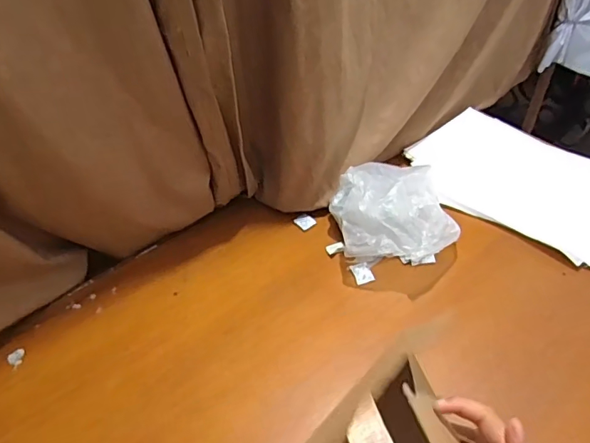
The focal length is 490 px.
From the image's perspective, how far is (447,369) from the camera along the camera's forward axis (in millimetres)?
668

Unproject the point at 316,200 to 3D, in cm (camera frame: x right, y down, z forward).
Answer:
(3.8, -3.7, 87.4)

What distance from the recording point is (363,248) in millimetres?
749

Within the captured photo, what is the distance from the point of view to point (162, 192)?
78.4cm

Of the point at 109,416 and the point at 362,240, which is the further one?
the point at 362,240

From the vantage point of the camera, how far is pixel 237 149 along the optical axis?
0.777 m

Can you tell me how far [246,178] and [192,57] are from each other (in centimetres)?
24.8

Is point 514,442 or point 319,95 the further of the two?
point 319,95

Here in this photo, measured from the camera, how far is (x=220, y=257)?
0.853m

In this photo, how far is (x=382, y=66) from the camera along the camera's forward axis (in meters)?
0.827

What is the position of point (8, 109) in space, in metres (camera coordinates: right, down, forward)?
(-0.325, -0.127, 0.561)

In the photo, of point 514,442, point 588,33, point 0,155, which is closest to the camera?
point 514,442

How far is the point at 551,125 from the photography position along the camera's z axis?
5.983 ft

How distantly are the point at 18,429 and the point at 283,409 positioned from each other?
0.352 m

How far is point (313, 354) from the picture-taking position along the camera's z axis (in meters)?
0.703

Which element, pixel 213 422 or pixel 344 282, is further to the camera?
pixel 344 282

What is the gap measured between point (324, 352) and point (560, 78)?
1506 mm

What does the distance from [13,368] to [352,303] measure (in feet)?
1.676

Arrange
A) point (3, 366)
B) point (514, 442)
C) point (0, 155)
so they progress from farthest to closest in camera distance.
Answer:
point (3, 366)
point (0, 155)
point (514, 442)

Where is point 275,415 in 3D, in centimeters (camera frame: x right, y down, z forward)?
(-2.6, 25.5, 64.4)

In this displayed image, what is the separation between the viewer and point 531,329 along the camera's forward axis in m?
0.687

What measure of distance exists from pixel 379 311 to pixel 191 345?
28.7cm

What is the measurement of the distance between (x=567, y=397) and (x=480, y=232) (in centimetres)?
28.0
